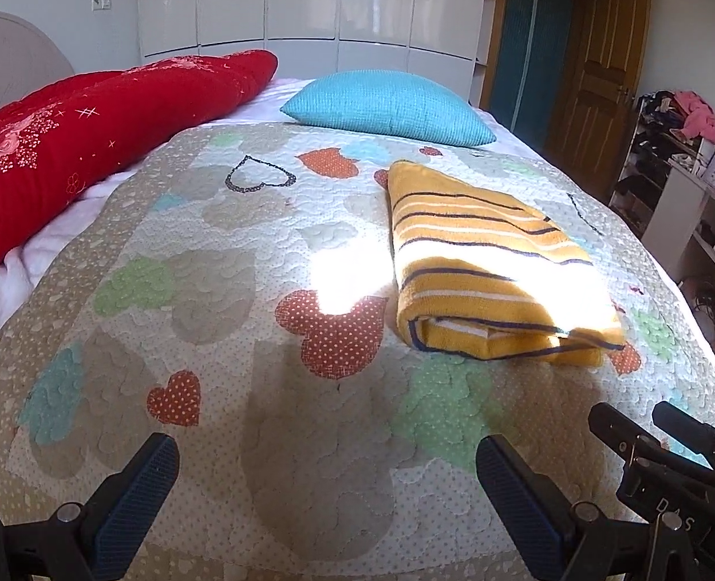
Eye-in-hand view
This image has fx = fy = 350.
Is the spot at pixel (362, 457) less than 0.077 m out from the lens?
No
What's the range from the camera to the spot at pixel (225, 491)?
0.160 m
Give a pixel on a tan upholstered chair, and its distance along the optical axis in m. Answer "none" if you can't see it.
none
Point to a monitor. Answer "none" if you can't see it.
none
